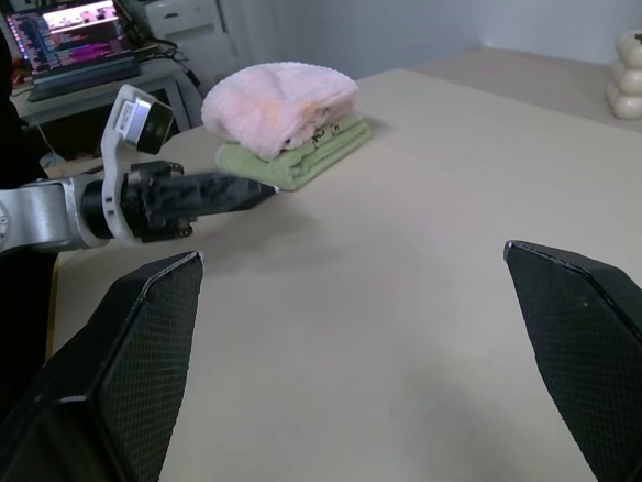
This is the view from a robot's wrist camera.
- Locate the green cloth and estimate the distance from the camera (centimetres). If it isn't there, say 'None'.
= <298, 155>, 47.1 cm
